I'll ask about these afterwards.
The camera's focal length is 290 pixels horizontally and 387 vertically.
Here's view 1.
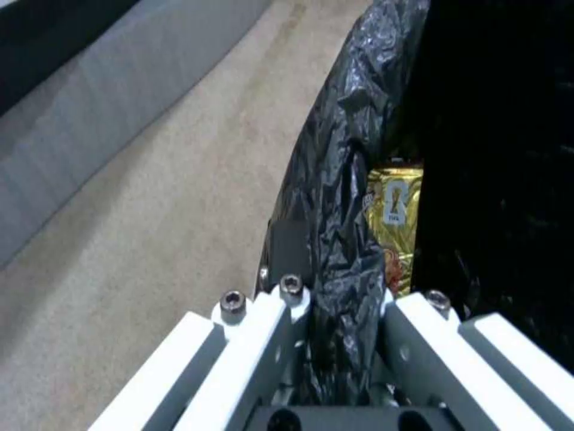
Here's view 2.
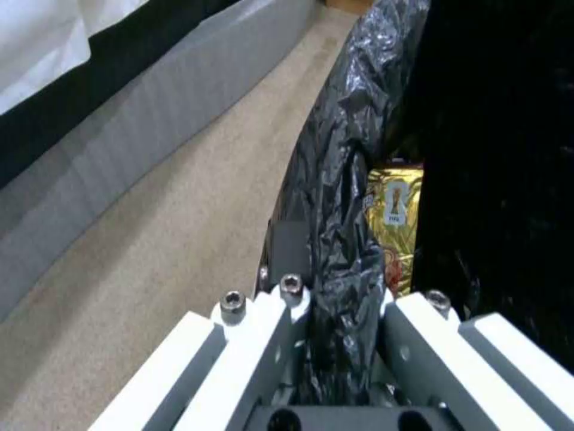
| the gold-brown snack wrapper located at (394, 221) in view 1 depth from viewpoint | 24.5 centimetres |
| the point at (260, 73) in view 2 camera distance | 87.5 centimetres |
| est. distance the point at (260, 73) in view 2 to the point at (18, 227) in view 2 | 63.7 centimetres |
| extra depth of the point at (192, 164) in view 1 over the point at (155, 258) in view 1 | 11.1 centimetres |
